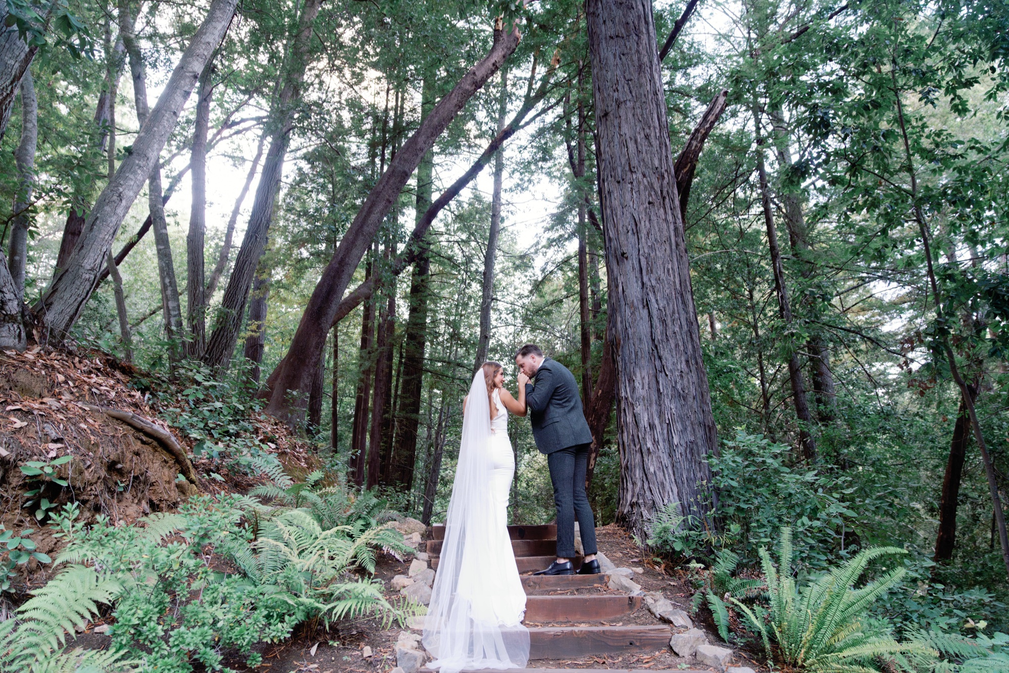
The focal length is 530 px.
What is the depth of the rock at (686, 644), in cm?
364.6
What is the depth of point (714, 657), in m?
3.46
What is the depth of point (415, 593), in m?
4.42
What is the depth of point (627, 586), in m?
4.54
